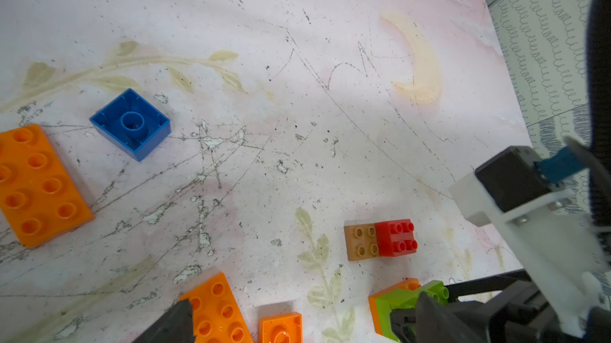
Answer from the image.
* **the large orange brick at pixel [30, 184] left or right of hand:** left
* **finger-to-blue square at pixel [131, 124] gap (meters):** 0.164
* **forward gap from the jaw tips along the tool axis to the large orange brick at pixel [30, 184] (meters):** 0.056
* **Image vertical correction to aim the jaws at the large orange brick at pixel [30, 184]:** up
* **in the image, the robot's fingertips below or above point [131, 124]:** below
